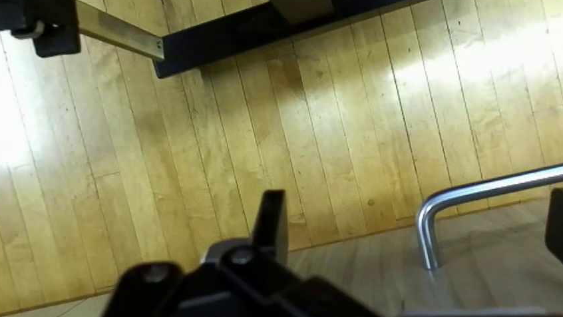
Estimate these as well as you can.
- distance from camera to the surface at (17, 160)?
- 41.8 in or so.
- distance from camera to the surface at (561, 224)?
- 5.8 in or so.
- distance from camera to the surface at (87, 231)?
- 41.1 in or so.
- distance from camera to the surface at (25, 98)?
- 41.2 in or so.
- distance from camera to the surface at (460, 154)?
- 34.9 in or so.
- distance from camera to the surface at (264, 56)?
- 37.3 in or so.
